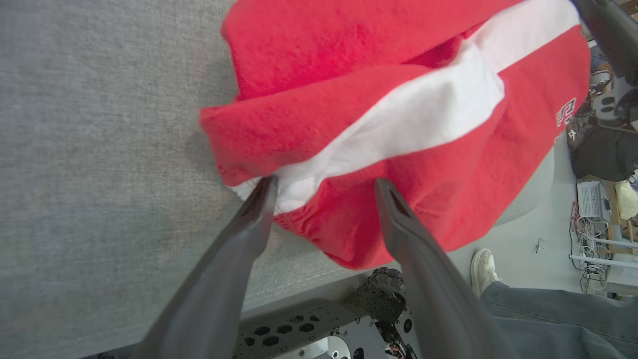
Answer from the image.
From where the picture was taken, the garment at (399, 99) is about 0.081 m away.
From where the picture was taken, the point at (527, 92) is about 0.143 m away.
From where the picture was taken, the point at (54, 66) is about 0.077 m away.
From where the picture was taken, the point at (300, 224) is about 0.117 m away.
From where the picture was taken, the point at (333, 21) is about 0.083 m away.
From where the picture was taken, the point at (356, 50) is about 0.088 m away.
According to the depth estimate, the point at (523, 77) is 0.144 m from the camera.
